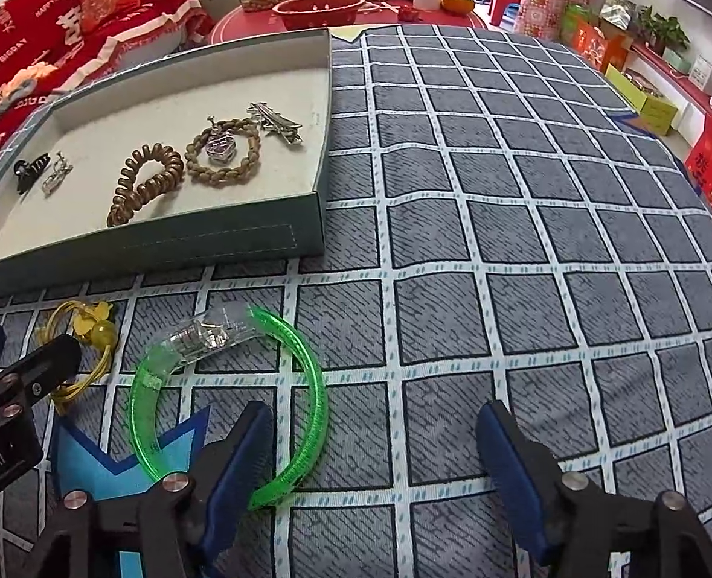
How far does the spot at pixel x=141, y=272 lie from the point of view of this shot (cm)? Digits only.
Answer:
15.9
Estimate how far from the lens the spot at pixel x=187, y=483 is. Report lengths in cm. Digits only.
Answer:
7.0
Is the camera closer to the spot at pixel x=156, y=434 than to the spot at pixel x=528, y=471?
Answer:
no
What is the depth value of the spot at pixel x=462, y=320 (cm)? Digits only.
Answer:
13.8
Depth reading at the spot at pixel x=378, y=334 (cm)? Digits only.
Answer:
13.7
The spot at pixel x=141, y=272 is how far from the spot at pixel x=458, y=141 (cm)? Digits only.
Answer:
18.7
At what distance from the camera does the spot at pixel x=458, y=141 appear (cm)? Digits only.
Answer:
20.3
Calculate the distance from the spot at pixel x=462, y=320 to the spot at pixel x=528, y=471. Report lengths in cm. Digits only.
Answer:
7.2
